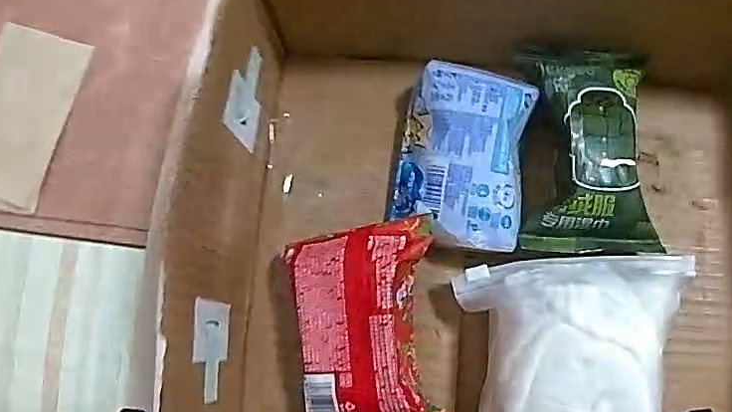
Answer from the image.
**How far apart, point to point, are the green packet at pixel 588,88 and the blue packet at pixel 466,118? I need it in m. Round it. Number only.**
0.07

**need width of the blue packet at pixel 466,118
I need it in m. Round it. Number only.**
0.07

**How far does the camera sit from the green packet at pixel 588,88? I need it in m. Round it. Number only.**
0.32

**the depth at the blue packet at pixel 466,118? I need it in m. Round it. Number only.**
0.32

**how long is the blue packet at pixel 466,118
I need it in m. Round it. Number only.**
0.09

